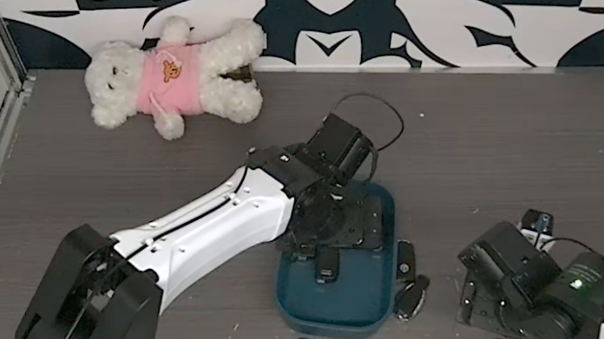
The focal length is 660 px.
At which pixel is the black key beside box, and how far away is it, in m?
(412, 293), 0.946 m
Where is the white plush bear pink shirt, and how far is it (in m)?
(170, 81), 1.101 m
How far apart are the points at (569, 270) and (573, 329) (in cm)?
5.5
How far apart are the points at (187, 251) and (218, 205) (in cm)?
5.9
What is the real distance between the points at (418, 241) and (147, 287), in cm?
57.6
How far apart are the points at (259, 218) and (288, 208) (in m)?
0.043
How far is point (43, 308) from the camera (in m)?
0.507
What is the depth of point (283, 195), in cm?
61.5
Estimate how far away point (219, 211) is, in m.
0.574
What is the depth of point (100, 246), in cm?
49.9
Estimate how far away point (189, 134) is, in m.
1.118
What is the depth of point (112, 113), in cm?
112.3
